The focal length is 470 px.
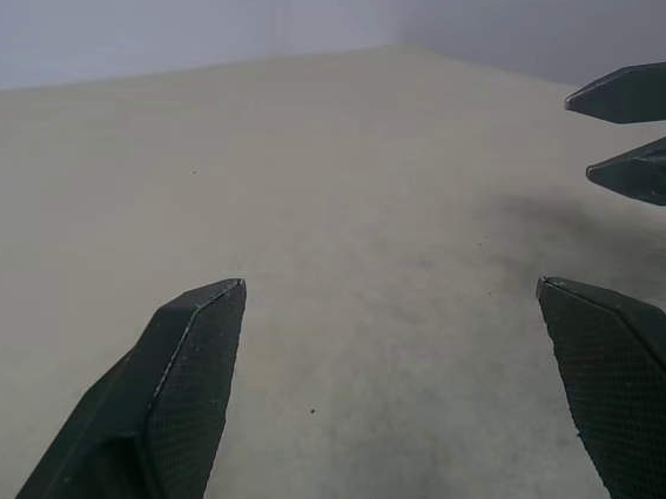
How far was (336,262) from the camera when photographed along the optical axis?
243mm

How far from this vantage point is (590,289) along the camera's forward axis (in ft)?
0.285

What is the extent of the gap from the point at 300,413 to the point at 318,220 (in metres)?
0.139

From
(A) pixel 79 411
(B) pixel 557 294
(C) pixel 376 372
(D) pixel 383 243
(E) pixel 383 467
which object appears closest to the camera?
(A) pixel 79 411

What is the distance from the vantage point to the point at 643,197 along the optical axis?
0.610 ft

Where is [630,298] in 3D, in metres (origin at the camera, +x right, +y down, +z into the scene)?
(0.052, 0.009, 0.078)

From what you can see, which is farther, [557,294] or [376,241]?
[376,241]

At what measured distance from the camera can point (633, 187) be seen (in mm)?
186

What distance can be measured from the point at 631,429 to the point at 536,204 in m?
0.256

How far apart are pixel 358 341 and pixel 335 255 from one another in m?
0.065

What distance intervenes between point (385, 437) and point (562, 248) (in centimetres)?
16.8

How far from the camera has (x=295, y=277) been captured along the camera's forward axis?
0.230 m

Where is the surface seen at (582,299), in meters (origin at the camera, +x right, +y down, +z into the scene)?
(0.046, 0.009, 0.084)

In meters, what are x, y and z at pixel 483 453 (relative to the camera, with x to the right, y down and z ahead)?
(0.049, 0.067, 0.148)

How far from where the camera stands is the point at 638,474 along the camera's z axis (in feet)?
0.222

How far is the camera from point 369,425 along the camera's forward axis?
157mm

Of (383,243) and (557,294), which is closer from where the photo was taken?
(557,294)

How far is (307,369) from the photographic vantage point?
180 mm

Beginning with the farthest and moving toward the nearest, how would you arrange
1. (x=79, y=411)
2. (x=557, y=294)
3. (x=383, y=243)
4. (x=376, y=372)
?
(x=383, y=243)
(x=376, y=372)
(x=557, y=294)
(x=79, y=411)

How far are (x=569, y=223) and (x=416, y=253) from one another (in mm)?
106

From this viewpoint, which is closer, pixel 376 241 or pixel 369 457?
pixel 369 457

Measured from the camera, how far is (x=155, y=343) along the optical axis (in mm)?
69

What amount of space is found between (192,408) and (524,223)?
25.7 centimetres
